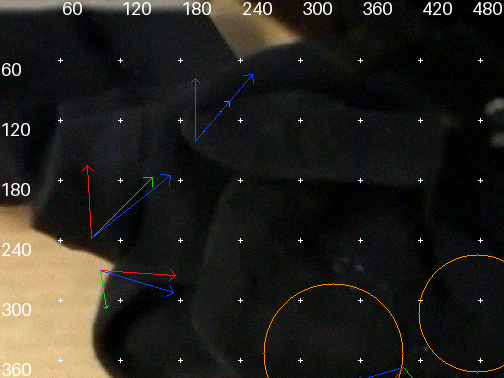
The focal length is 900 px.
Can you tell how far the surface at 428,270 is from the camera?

22.5 centimeters.

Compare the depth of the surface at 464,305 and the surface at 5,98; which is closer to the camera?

Should be the surface at 464,305.

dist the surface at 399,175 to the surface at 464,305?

Just about 3.6 centimeters.

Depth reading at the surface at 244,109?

Maybe 22.9 centimeters.

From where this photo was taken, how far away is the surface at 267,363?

It's 20.2 centimeters away.

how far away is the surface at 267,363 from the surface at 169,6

Around 13.7 centimeters, point to point.

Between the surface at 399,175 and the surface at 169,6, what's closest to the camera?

The surface at 399,175 is closer to the camera.

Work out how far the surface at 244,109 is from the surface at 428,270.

6.2 centimeters or so.

